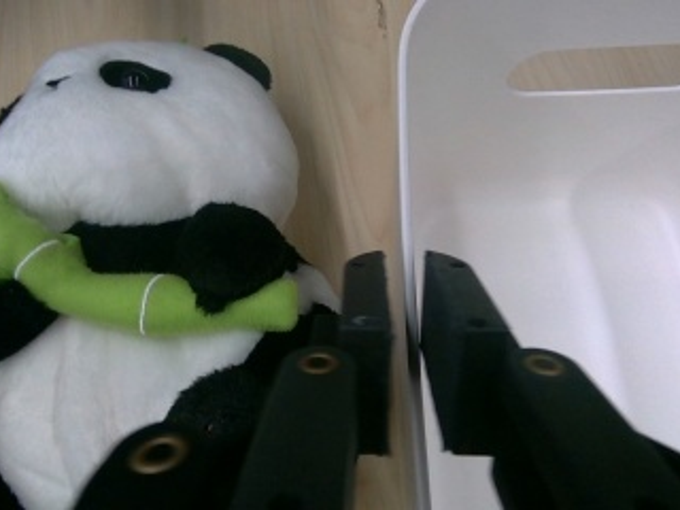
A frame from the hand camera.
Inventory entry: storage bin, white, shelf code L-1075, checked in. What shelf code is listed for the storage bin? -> The shelf code listed for the storage bin is L-1075.
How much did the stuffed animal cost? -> Can't tell from the photo.
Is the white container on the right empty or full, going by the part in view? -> Empty
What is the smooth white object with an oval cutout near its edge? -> A plastic bin
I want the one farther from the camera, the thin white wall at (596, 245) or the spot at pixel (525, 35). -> the thin white wall at (596, 245)
